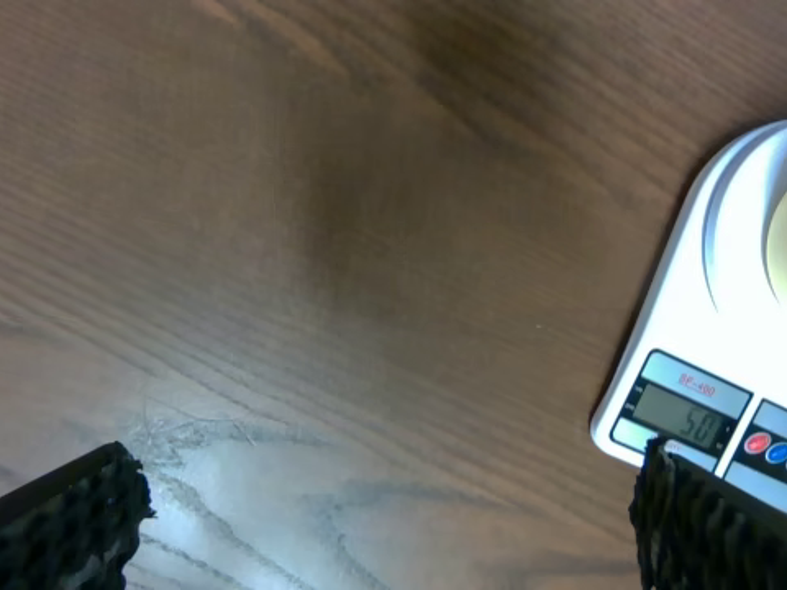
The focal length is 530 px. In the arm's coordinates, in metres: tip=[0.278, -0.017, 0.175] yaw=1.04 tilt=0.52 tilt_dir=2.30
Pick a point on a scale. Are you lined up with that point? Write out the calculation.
Scale: at (735, 382)
Going straight down, the gripper lands at: (330, 376)
Gap right in the picture ≈ 0.216 m
Gap up in the picture ≈ -0.004 m
Picture right, in the arm's axes = (cos(yaw), sin(yaw)) = (cos(1.04), sin(1.04)) = (0.506, 0.862)
Picture up, in the arm's axes = (-sin(yaw), cos(yaw)) = (-0.862, 0.506)
Move = gap right * picture right + gap up * picture up = 0.216 * (0.506, 0.862) + (-0.004) * (-0.862, 0.506) = (0.113, 0.184) m
Target = tip + move = (0.278, -0.017) + (0.113, 0.184) = (0.391, 0.167) m
Length of the move = sqrt(0.113^2 + 0.184^2) = 0.216 m
Lined up (within 0.02 m)? 0.216 >= 0.02, so no
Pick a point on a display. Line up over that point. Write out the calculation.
Display: at (679, 417)
Going straight down, the gripper lands at: (330, 376)
Gap right in the picture ≈ 0.185 m
Gap up in the picture ≈ -0.023 m
Picture right, in the arm's axes = (cos(yaw), sin(yaw)) = (cos(1.04), sin(1.04)) = (0.506, 0.862)
Picture up, in the arm's axes = (-sin(yaw), cos(yaw)) = (-0.862, 0.506)
Move = gap right * picture right + gap up * picture up = 0.185 * (0.506, 0.862) + (-0.023) * (-0.862, 0.506) = (0.113, 0.148) m
Target = tip + move = (0.278, -0.017) + (0.113, 0.148) = (0.391, 0.131) m
Length of the move = sqrt(0.113^2 + 0.148^2) = 0.186 m
Already lined up (within 0.02 m)? 0.186 >= 0.02, so no
